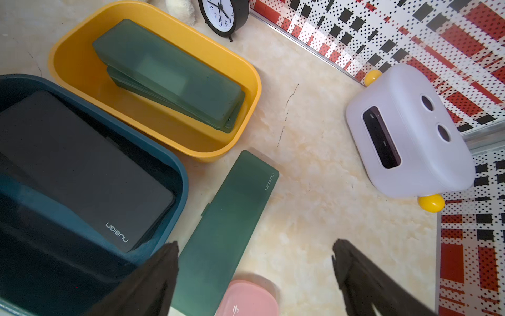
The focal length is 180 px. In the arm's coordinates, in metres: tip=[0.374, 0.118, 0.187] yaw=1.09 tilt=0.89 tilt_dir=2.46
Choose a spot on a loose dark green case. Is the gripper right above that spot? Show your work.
Loose dark green case: pixel (226, 227)
Going straight down, the gripper lands at: (227, 244)
Offset right in the picture ≈ -0.003 m
Offset up in the picture ≈ 0.020 m
Picture right, in the arm's axes = (cos(yaw), sin(yaw)) = (cos(1.09), sin(1.09)) = (0.462, 0.887)
Picture up, in the arm's axes = (-sin(yaw), cos(yaw)) = (-0.887, 0.462)
Move = offset right × picture right + offset up × picture up = -0.003 × (0.462, 0.887) + 0.020 × (-0.887, 0.462) = (-0.019, 0.007) m
New position = tip + move = (0.374, 0.118) + (-0.019, 0.007) = (0.355, 0.125) m
Length of the move = √((-0.019)² + 0.007²) = 0.02025 m
Lined up (within 0.02 m)? 0.02025 ≥ 0.02, so no
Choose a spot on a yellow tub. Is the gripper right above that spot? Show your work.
Yellow tub: pixel (71, 69)
Going straight down, the gripper lands at: (227, 244)
Offset right in the picture ≈ -0.221 m
Offset up in the picture ≈ 0.194 m
Picture right, in the arm's axes = (cos(yaw), sin(yaw)) = (cos(1.09), sin(1.09)) = (0.462, 0.887)
Picture up, in the arm's axes = (-sin(yaw), cos(yaw)) = (-0.887, 0.462)
Move = offset right × picture right + offset up × picture up = -0.221 × (0.462, 0.887) + 0.194 × (-0.887, 0.462) = (-0.274, -0.106) m
New position = tip + move = (0.374, 0.118) + (-0.274, -0.106) = (0.100, 0.012) m
Length of the move = √((-0.274)² + (-0.106)²) = 0.294 m
Lined up (within 0.02 m)? 0.294 ≥ 0.02, so no
